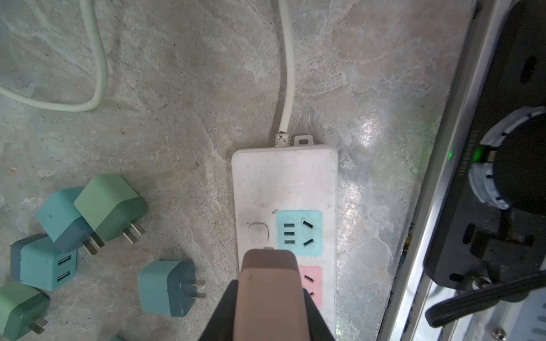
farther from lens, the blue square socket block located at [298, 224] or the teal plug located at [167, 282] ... The teal plug
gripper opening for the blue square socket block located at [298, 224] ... 3.4 centimeters
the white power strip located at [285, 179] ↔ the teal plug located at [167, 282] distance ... 13.6 centimeters
